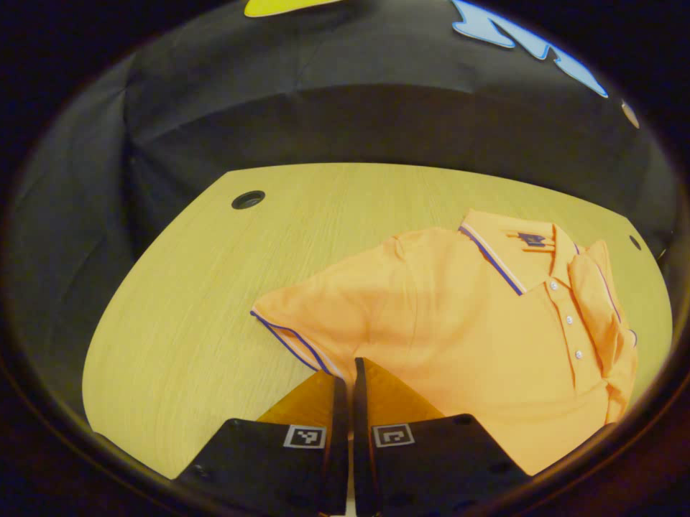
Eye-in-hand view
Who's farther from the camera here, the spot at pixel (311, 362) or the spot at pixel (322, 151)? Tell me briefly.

I'd go with the spot at pixel (322, 151).

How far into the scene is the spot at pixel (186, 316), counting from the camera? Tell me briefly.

It's 7.2 inches away.

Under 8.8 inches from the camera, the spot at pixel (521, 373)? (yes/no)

yes

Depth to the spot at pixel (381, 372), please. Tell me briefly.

Somewhere near 4.7 inches.

